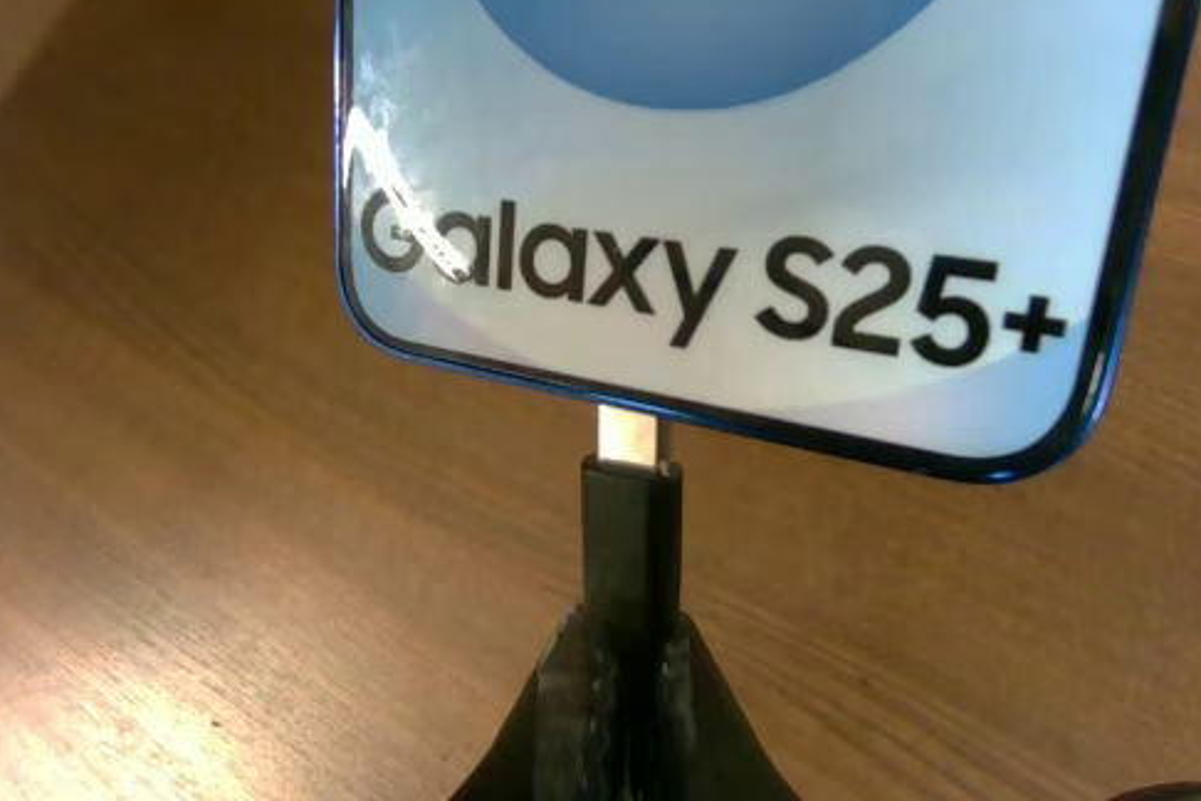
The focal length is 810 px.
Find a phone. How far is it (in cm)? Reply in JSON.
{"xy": [752, 144], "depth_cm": 6.6}
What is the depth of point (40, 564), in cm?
49.2
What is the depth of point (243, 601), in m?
0.447
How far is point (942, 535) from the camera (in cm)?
36.7
